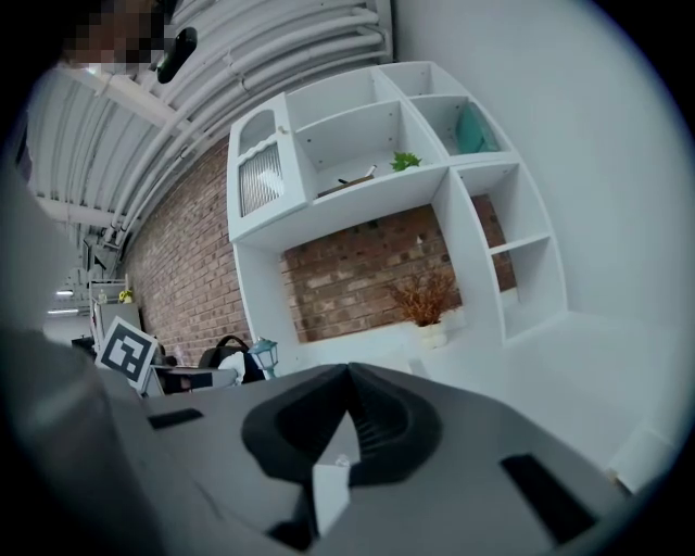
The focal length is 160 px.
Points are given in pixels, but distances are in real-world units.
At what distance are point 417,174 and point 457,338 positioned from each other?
520mm

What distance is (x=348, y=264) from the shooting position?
717mm

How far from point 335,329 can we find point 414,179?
0.650 metres

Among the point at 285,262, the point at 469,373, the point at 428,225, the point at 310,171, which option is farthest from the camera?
the point at 285,262

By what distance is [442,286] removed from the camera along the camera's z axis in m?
0.484

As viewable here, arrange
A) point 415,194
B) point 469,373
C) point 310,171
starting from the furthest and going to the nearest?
1. point 310,171
2. point 415,194
3. point 469,373

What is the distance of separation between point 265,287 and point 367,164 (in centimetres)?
66.9

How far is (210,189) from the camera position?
908mm

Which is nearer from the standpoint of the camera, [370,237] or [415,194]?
[415,194]

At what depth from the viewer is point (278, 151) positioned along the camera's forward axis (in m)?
0.434

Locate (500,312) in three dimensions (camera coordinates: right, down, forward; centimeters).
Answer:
(38.5, 8.6, 32.7)

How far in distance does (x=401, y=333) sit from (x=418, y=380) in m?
0.555

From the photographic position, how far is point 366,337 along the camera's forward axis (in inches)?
24.15

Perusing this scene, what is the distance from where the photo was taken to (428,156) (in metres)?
0.411

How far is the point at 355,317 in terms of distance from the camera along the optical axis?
706 mm

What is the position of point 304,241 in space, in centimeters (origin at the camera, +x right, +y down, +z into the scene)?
(-19.0, -15.7, 67.5)

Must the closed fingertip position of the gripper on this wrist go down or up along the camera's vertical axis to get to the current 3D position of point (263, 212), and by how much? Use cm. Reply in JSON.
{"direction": "up", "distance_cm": 24.9}

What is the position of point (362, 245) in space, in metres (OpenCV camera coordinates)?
(0.056, -0.143, 0.708)

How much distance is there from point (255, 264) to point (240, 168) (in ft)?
1.218

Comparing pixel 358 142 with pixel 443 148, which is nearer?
pixel 443 148

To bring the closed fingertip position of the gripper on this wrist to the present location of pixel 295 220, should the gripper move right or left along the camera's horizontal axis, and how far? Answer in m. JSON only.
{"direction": "left", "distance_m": 0.160}

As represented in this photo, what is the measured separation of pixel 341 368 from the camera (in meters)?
0.097

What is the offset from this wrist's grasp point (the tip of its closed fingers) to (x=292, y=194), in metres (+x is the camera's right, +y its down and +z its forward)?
(-0.150, -0.286, 0.307)

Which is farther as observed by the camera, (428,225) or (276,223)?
(428,225)

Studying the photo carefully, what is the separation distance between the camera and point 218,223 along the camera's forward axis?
868 mm

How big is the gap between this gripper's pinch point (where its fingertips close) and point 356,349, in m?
0.554

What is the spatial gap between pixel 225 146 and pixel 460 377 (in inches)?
75.21
